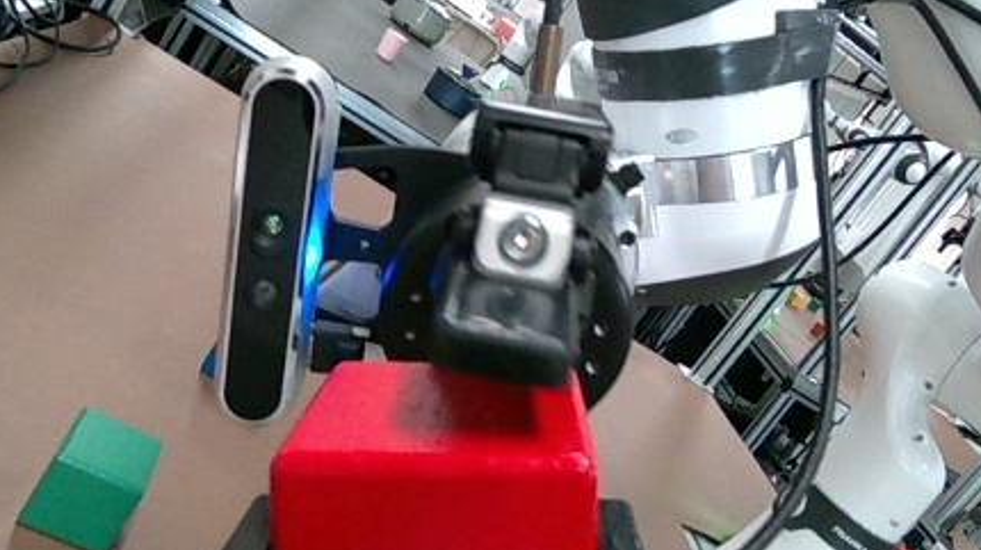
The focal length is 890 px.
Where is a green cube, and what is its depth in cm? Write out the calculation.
Position in the image: (85, 498)
Opposite edges: (52, 461), (136, 507)
Span in the image = √((136 - 52)² + (507 - 461)²) = 96 px
True span ≈ 5.2 cm
Distance from the camera = focal length · true span / span in the image = 890 · 5.2 / 96 = 48.2 cm
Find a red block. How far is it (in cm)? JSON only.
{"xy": [434, 498], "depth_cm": 13.3}
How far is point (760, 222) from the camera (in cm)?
36.4
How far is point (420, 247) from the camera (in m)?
0.222
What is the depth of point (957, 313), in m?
0.840
